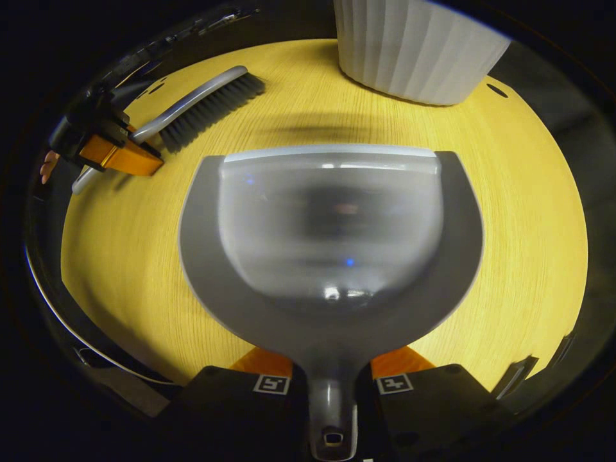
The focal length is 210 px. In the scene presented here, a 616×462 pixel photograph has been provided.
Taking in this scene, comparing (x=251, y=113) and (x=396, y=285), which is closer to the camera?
(x=396, y=285)

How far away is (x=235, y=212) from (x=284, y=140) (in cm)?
9.0

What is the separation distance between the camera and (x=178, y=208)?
178 mm

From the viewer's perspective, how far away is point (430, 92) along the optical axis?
0.144m

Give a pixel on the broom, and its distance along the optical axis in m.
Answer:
(198, 109), 0.164 m

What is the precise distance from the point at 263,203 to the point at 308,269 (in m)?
0.069

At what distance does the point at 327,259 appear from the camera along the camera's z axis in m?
0.150

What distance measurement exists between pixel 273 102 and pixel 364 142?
4.77 inches

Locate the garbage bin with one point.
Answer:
[419,48]

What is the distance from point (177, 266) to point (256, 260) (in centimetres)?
8.7

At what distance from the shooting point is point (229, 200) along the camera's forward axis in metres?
0.167

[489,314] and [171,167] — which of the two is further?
[171,167]

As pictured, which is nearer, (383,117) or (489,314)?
(489,314)

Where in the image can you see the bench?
[532, 212]

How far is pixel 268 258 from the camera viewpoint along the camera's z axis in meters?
0.155

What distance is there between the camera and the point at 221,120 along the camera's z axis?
0.194 m

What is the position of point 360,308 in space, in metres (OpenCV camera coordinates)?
(0.037, 0.065, 0.137)

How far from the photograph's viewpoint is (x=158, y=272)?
0.552ft

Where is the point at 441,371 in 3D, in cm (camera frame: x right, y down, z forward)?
(5.6, 7.0, 5.5)

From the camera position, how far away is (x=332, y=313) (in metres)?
0.139

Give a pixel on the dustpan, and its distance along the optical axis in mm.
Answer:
(330, 244), 152 mm
